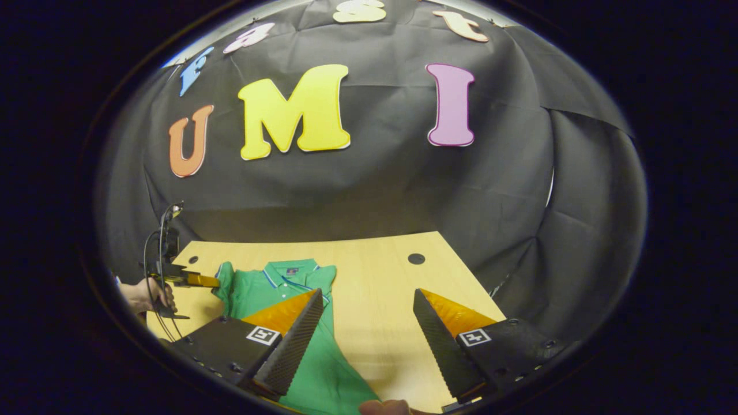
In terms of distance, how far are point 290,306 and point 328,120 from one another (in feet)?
1.587

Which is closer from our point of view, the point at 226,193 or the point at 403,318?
the point at 403,318

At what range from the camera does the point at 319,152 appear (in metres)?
0.467

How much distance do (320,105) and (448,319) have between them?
0.546 metres

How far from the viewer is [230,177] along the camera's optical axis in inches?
18.22

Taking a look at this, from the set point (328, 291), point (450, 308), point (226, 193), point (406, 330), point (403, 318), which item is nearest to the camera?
point (450, 308)

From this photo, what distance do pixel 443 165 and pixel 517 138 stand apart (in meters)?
0.318

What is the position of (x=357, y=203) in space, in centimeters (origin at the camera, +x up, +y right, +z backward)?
(3.4, -4.1, -55.8)

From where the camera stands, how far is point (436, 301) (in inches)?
4.45

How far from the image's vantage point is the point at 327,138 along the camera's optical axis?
17.69 inches

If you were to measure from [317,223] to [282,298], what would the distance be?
0.299 m

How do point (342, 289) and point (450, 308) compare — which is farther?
point (342, 289)

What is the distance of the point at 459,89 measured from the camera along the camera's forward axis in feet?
1.167

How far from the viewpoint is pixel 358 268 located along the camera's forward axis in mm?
518

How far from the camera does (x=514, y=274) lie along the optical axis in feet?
1.974

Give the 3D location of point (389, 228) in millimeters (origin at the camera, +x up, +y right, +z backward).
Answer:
(-63, 65, -654)

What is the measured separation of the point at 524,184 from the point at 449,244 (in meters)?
0.400

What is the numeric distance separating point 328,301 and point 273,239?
36.7 centimetres

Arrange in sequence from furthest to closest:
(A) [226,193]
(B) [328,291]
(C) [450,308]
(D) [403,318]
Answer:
(A) [226,193], (B) [328,291], (D) [403,318], (C) [450,308]

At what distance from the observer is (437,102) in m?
0.395

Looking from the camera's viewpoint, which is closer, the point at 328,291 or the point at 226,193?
the point at 328,291

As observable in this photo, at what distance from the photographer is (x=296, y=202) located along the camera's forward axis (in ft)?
1.730

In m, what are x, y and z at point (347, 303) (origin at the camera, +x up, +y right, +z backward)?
(-0.247, -0.057, -0.393)
